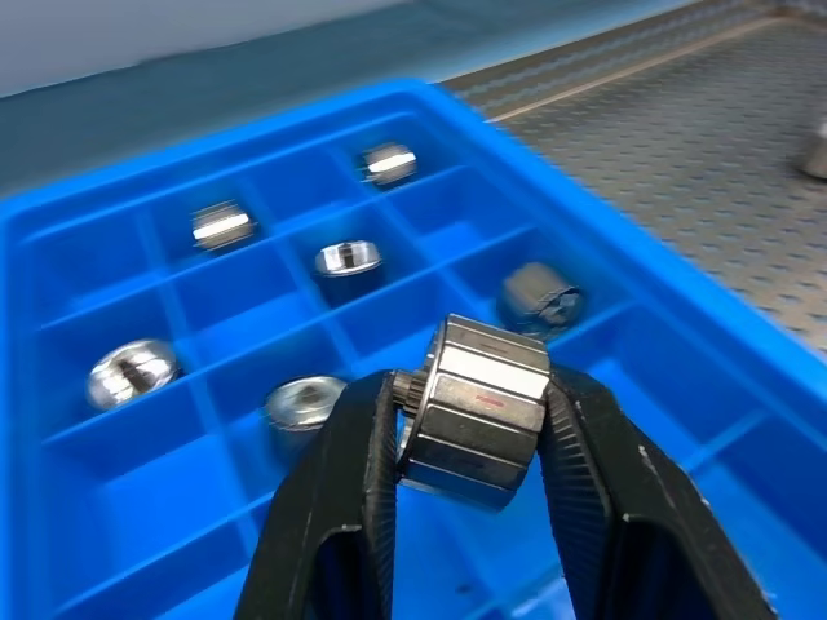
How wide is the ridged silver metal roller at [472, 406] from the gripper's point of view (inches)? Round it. approx. 1 in
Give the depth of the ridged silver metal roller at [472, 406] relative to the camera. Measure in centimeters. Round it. approx. 9 cm
